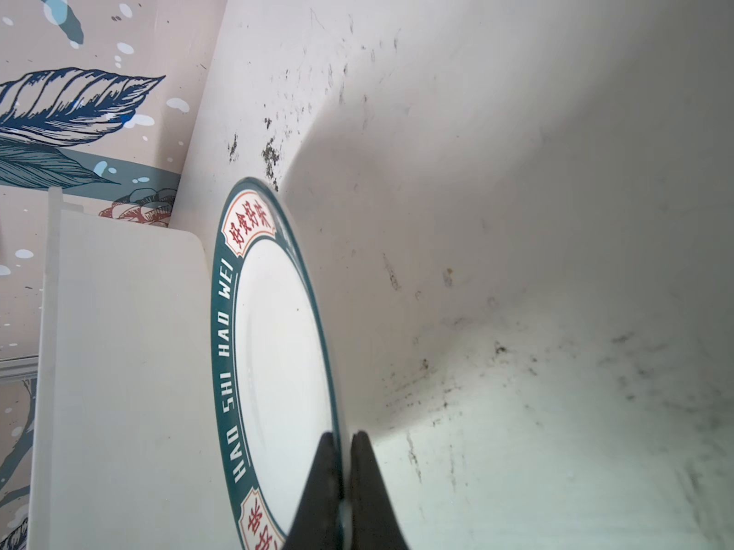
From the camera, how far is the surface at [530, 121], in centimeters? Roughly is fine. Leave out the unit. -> 12
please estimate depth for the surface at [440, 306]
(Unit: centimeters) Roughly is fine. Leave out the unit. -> 14
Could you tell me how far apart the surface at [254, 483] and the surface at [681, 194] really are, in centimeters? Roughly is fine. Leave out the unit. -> 22
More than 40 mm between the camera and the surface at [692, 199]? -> yes
